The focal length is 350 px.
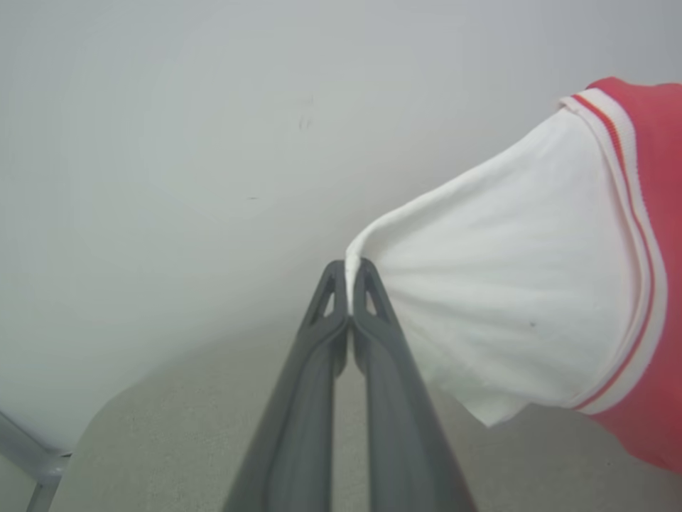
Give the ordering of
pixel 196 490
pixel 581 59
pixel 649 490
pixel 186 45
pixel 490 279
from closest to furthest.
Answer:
pixel 490 279 → pixel 649 490 → pixel 196 490 → pixel 186 45 → pixel 581 59

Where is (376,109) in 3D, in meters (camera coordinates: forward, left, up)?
(0.494, -0.052, 0.213)

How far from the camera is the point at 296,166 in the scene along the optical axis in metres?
0.523

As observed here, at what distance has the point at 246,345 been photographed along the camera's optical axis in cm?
49.5

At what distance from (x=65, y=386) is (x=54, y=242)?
32.8 cm

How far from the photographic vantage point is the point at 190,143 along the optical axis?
48.5 centimetres

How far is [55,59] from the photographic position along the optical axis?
1.342 ft

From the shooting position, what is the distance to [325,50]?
44.6 cm

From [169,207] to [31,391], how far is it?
0.500 meters

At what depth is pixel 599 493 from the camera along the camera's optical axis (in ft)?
0.857

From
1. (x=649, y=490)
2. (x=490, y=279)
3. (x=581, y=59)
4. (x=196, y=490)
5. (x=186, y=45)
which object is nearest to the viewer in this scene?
(x=490, y=279)

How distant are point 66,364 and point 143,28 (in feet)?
1.958

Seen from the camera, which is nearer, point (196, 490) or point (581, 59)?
point (196, 490)

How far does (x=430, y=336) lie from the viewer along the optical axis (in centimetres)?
14.6

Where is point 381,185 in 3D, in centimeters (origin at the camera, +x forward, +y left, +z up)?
(56.0, -6.5, 11.4)

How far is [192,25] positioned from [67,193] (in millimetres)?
290

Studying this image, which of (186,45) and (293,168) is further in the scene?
(293,168)

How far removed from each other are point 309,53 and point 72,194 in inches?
15.10

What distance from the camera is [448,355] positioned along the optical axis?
0.486 ft

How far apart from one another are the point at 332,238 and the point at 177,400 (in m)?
0.320

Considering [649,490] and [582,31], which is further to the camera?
[582,31]

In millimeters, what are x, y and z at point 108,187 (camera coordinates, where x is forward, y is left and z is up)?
(501, 328, 97)

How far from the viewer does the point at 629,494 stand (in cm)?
25.5
